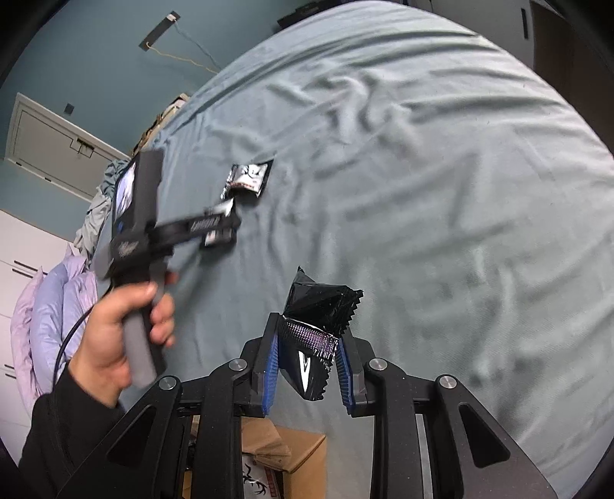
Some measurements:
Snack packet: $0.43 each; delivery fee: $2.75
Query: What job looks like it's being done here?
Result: Small wrapped packets are being picked up with a gripper, seemingly to go in a cardboard box.
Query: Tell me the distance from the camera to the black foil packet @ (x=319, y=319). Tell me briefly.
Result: About 0.111 m.
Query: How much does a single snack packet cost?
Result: $0.43
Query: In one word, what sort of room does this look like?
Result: Bedroom
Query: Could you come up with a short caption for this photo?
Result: Gripper holding a shiny wrapped packet
